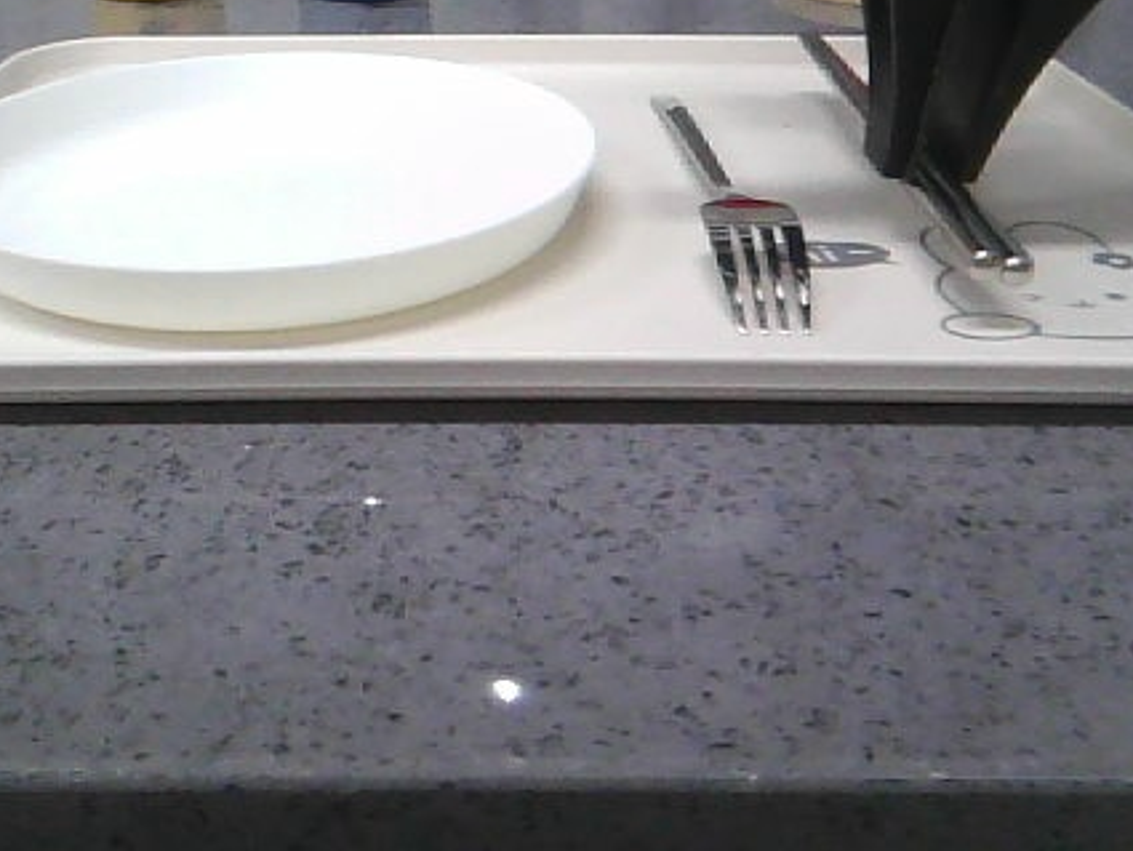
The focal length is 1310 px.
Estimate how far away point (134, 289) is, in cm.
28.2
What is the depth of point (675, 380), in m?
0.261
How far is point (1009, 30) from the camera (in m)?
0.317
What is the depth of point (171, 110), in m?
0.433
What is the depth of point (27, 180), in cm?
38.8
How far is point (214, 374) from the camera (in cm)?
26.2
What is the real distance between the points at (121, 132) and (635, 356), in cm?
22.9
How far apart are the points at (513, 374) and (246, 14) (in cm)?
57.7
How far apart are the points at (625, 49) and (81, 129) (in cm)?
20.5
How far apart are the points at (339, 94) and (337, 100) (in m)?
0.002
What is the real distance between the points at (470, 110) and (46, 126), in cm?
13.3
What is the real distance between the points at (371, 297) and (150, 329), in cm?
5.1
